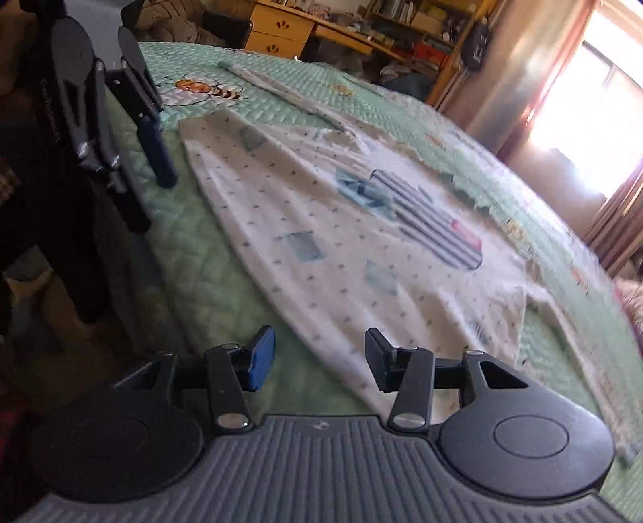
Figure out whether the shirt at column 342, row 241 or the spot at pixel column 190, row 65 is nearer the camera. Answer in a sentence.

When the spot at pixel column 190, row 65 and the shirt at column 342, row 241 are compared by distance to the camera, the closer is the shirt at column 342, row 241.

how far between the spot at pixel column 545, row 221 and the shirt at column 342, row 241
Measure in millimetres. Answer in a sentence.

The distance from the spot at pixel column 545, row 221 to the shirt at column 342, row 241 is 995 millimetres.

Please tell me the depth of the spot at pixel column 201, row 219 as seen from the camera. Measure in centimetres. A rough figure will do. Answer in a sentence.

The spot at pixel column 201, row 219 sits 20 centimetres from the camera.

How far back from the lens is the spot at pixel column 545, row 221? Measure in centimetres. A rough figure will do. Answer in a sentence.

The spot at pixel column 545, row 221 sits 84 centimetres from the camera.

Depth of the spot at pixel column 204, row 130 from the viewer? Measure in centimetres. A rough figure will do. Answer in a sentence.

In camera coordinates, the spot at pixel column 204, row 130 has a depth of 27 centimetres.

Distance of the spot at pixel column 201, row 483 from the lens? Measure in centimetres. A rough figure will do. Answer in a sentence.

Looking through the camera, the spot at pixel column 201, row 483 is about 4 centimetres away.

